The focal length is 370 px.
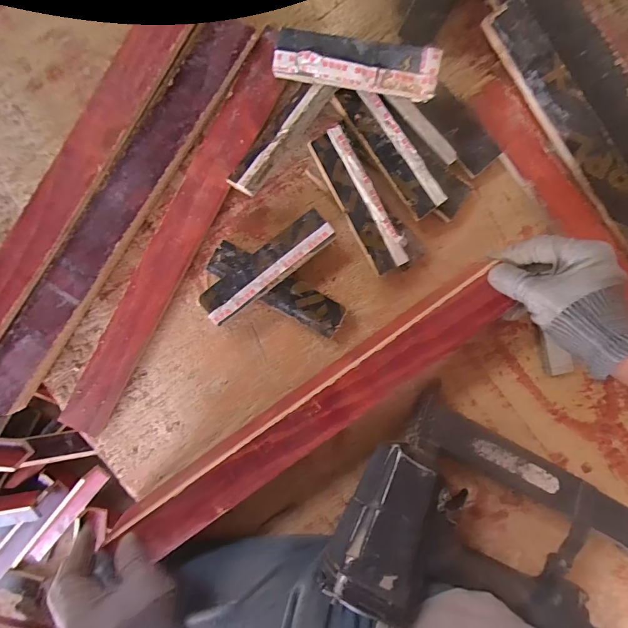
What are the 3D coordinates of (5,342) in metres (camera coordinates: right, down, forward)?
(-0.342, 0.032, 0.406)

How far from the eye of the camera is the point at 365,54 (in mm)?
358

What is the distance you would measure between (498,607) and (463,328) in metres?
0.265

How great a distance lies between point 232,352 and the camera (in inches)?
17.15

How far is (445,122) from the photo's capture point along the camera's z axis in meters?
0.399

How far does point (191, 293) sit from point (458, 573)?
0.411 metres

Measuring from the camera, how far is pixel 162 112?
1.284 feet

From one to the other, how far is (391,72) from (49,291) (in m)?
0.428

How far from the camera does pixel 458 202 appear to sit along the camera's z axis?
0.415m

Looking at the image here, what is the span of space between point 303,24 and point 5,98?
345 millimetres

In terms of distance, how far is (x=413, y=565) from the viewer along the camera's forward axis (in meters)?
0.340

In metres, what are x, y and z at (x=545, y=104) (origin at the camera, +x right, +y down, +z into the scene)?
(0.250, -0.226, 0.394)

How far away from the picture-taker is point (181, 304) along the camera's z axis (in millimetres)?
429

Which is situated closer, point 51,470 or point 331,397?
point 331,397

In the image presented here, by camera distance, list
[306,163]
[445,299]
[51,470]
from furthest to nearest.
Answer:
1. [51,470]
2. [306,163]
3. [445,299]

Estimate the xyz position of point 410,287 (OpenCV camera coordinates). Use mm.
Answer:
(114, -31, 432)

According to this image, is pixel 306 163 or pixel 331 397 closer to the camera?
pixel 331 397

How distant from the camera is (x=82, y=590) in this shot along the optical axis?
31.4cm

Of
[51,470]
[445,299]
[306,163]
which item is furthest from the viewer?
[51,470]

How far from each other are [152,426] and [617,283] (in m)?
0.487

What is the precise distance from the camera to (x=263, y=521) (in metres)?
0.440

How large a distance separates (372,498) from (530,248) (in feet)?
0.945
